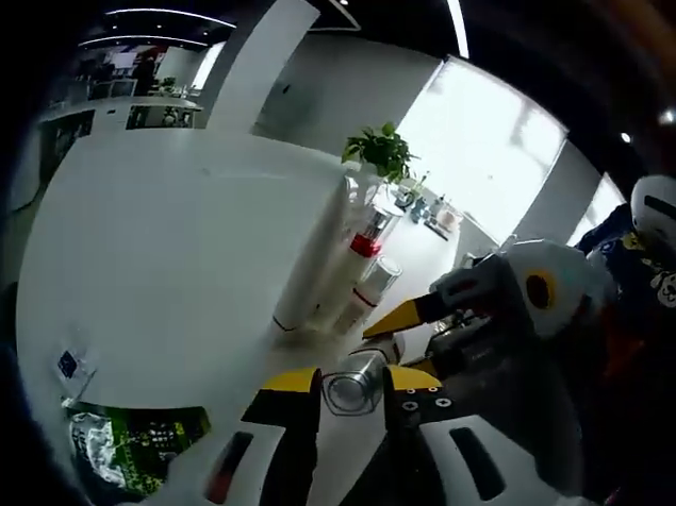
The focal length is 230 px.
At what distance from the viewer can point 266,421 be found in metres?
0.05

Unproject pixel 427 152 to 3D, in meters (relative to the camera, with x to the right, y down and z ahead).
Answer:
(0.975, -1.132, 2.183)

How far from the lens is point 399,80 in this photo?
1994 mm

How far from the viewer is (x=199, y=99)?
6.271ft

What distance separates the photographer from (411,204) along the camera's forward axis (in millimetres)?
1219

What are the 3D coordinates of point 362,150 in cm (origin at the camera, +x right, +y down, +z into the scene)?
(12.4, -54.5, 109.9)

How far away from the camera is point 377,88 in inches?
84.06

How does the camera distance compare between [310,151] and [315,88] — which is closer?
[310,151]

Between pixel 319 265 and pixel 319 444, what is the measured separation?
0.532ft

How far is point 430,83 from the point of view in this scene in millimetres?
1892

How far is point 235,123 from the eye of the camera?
217.3 centimetres

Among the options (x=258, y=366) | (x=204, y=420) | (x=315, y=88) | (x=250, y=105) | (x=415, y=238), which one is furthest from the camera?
(x=315, y=88)

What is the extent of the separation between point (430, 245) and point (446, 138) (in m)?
1.90

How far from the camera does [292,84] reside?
100.00 inches

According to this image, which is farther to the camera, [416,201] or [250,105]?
[250,105]

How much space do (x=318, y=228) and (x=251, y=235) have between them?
24.5 centimetres

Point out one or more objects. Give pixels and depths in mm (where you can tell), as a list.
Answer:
- short white bottle (371, 294): 211 mm
- red-collared bottle (365, 247): 203 mm
- tall white tube (316, 262): 161 mm
- small clear sachet (70, 364)
- clear cap (353, 392)
- green foil packet (134, 449)

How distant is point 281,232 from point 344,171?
0.95 meters
